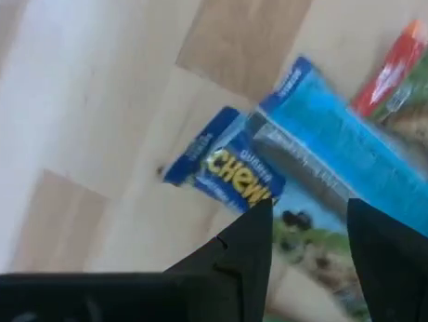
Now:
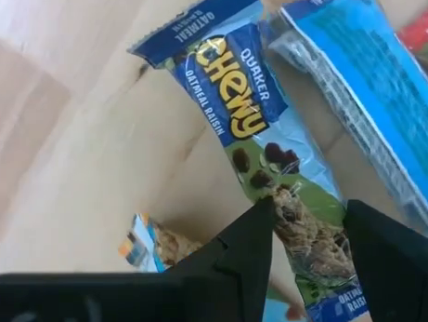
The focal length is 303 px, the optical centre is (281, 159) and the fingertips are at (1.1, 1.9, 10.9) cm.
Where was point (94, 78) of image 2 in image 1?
[124, 184]
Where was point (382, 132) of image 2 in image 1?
[353, 188]
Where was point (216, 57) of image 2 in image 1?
[224, 163]
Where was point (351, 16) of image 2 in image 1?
[310, 102]
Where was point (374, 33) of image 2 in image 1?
[330, 112]
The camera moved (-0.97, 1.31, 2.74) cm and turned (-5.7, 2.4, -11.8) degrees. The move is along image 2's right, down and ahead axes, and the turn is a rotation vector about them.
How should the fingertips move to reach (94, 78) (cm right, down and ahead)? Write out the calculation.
Match in image 1: (124, 184)
Lens distortion: small
With the camera's turn undone = (124, 184) rotated by (5.7, -2.4, 11.8) degrees = (109, 119)
Shift in y = 119 − 78 = 41 px
Pixels from centre = 119 − 159 = -40 px
Depth = (focal length × move down − pixels from centre × move ahead) ÷ shift = (303 × 1.31 − (-40) × 2.74) ÷ 41 = (396.93 − (-109.6)) ÷ 41 = 506.53 ÷ 41 = 12.4 cm
Right of the camera ≈ -7.8 cm
Down from the camera ≈ -3.4 cm
Offset = (right, down, depth) − fingertips = (-7.8, -3.4, 12.4) − (1.1, 1.9, 10.9) = (-8.9, -5.3, 1.5) cm
Between the fingers? no
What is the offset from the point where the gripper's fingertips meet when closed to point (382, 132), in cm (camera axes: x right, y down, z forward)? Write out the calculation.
Match in image 1: (353, 188)
Lens distortion: small
With the camera's turn undone = (353, 188) rotated by (5.7, -2.4, 11.8) degrees = (335, 170)
Shift in x = 335 − 382 = -47 px
Pixels from centre = 335 − 281 = 54 px
Depth = (focal length × move right − pixels from centre × move ahead) ÷ shift = (303 × (-0.97) − 54 × 2.74) ÷ (-47) = (-293.91 − 147.96) ÷ (-47) = -441.87 ÷ (-47) = 9.4 cm
Right of the camera = (x − centre x) × depth ÷ focal length = (382 − 281) × 9.4 ÷ 303 = 3.1 cm
Down from the camera = (y − centre y) × depth ÷ focal length = (132 − 159) × 9.4 ÷ 303 = -0.8 cm
Offset = (right, down, depth) − fingertips = (3.1, -0.8, 9.4) − (1.1, 1.9, 10.9) = (2.0, -2.7, -1.5) cm
Between the fingers? no
